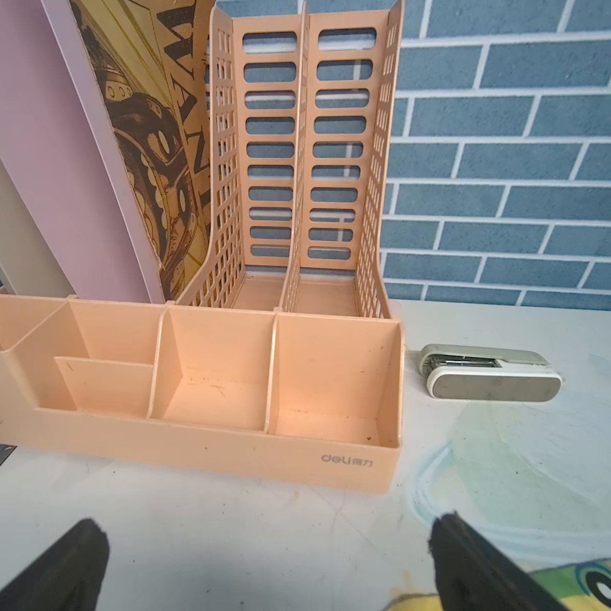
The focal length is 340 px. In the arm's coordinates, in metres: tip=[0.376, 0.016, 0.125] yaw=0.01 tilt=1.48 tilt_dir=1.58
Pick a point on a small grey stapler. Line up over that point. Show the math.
Small grey stapler: at (466, 372)
Where the gripper would land: below the picture
Error right in the picture: about 0.172 m
Error up in the picture: about 0.174 m
Picture right, in the arm's axes = (cos(yaw), sin(yaw)) = (cos(0.01), sin(0.01)) = (1.000, 0.010)
Picture up, in the arm's axes = (-sin(yaw), cos(yaw)) = (-0.010, 1.000)
Move = error right * picture right + error up * picture up = 0.172 * (1.000, 0.010) + 0.174 * (-0.010, 1.000) = (0.170, 0.176) m
Target = tip + move = (0.376, 0.016) + (0.170, 0.176) = (0.546, 0.192) m
Length of the move = sqrt(0.170^2 + 0.176^2) = 0.245 m
Lined up before the move (within 0.02 m)? 0.245 >= 0.02, so no
